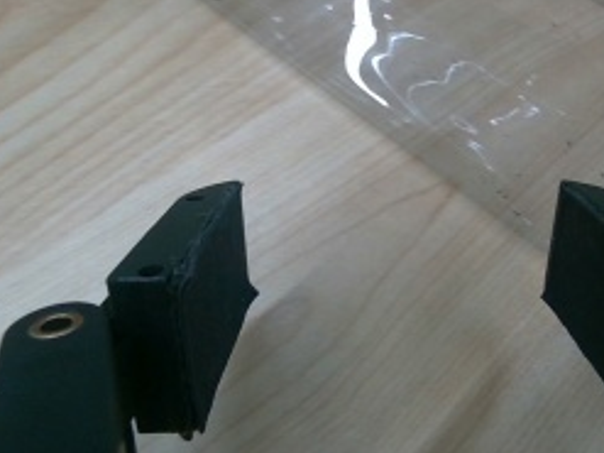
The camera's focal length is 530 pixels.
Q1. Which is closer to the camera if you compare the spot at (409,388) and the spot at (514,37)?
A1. spot at (409,388)

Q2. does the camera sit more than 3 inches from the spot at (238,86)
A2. Yep

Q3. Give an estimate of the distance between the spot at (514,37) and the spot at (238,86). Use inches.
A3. 3.5

